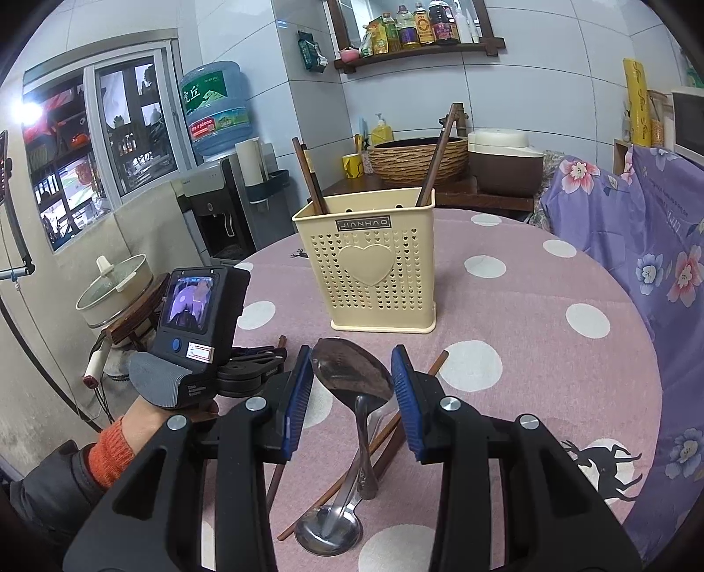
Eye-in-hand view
The spot at (x=225, y=427) has a depth from the camera of 6.3 centimetres.
The spot at (x=130, y=211) has a depth from the camera of 78.5 centimetres.
The spot at (x=372, y=318) has a depth from the camera of 32.5 centimetres.
